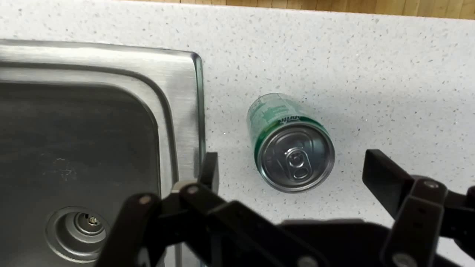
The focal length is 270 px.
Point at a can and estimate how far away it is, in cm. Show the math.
Pixel: (291, 141)
Opposite edges: (253, 149), (328, 134)
Apparent size = sqrt((328 - 253)^2 + (149 - 134)^2) = 76 px
Actual size ≈ 5.2 cm
Depth = focal length * actual size / apparent size = 270 * 5.2 / 76 = 18.5 cm
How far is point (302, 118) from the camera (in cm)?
18.3
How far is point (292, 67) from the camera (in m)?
0.270
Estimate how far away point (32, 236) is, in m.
0.477
